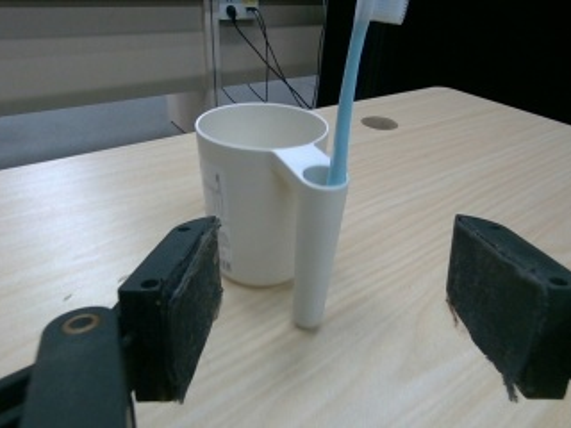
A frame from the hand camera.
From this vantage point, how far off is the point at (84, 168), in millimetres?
The camera is 372 millimetres from the point at (84, 168).
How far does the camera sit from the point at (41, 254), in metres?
I'd say 0.268 metres.
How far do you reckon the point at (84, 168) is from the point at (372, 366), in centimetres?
approx 31.4 centimetres
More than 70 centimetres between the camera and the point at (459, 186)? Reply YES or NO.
NO
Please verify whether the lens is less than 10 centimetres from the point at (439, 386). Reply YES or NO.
NO
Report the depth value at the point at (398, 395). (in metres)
The point at (398, 395) sits about 0.188 metres away.
